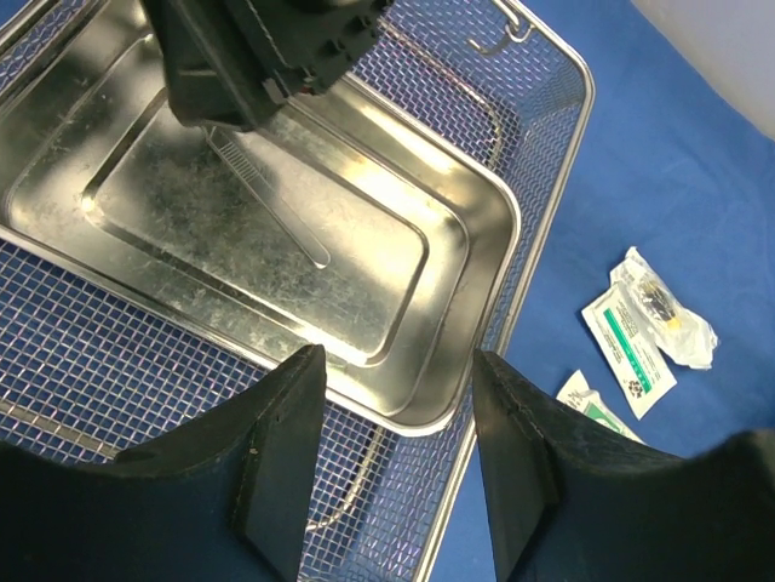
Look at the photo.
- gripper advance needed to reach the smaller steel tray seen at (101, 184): 4.7 inches
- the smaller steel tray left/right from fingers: left: 5.7 inches
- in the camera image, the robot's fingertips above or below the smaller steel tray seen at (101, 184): below
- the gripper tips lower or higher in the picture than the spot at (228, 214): lower
